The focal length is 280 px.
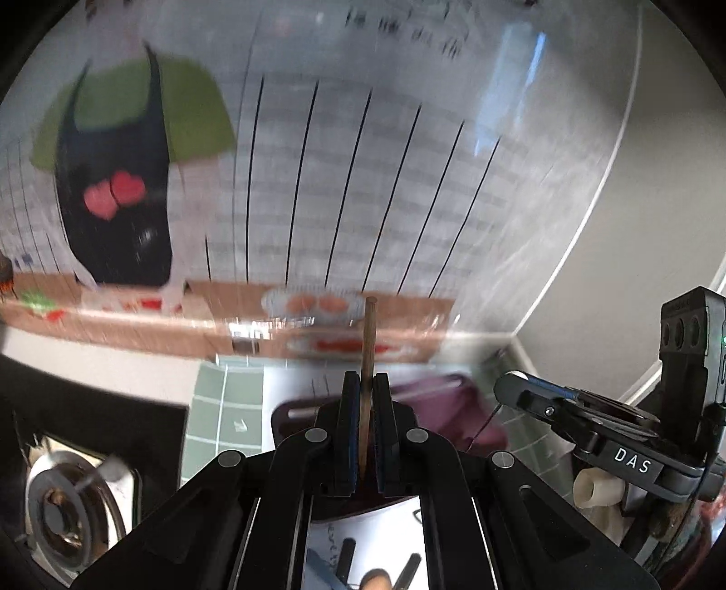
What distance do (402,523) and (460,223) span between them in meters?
0.313

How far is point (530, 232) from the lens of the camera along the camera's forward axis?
0.904 ft

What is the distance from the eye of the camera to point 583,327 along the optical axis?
0.912 feet

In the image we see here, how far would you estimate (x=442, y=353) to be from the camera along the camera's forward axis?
15.07 inches

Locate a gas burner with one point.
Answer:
(68, 508)

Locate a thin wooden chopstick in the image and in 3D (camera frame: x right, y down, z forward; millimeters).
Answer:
(369, 345), at (3, 21, 150)

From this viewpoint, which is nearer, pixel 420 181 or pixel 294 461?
pixel 294 461

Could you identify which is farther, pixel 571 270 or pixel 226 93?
pixel 571 270

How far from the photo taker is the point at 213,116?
0.153m

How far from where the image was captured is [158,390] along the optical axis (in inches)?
10.12

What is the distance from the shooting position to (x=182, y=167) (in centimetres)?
17.3

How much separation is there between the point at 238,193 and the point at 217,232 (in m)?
0.044

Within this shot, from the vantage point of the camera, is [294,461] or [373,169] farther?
[373,169]

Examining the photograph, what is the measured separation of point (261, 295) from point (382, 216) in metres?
0.148

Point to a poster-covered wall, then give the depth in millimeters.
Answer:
[363,182], 217 millimeters

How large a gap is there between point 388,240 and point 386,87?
14.2 cm

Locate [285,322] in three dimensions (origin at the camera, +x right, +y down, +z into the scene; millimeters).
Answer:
(-89, 18, 307)

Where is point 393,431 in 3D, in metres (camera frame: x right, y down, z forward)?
(0.009, 0.036, 0.074)

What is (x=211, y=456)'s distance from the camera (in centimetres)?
22.5

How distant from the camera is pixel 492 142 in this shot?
0.659 feet
